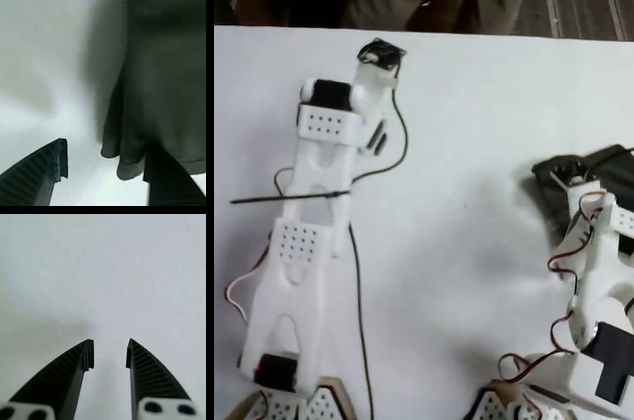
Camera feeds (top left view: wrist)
<question>From where this photo was taken, how far away is the spot at pixel [87, 0]? Use millimetres.</question>
<answer>115 mm.</answer>
<question>How far is the spot at pixel [114, 11] from the shirt near [189, 57]? Use millimetres.</question>
<answer>39 mm.</answer>
<question>So how far away from us is the shirt near [189, 57] in this picture? Use millimetres.</question>
<answer>124 mm.</answer>
<question>Give me the depth of the spot at pixel [65, 62]. Use millimetres.</question>
<answer>126 mm.</answer>
<question>What distance is there between the spot at pixel [87, 0] and the spot at pixel [48, 1]? Use millimetres.</question>
<answer>17 mm.</answer>
<question>What's the depth of the spot at pixel [2, 85] in this frame? Use millimetres.</question>
<answer>130 mm.</answer>
<question>Report the depth value at the spot at pixel [48, 1]. Use millimetres.</question>
<answer>115 mm.</answer>
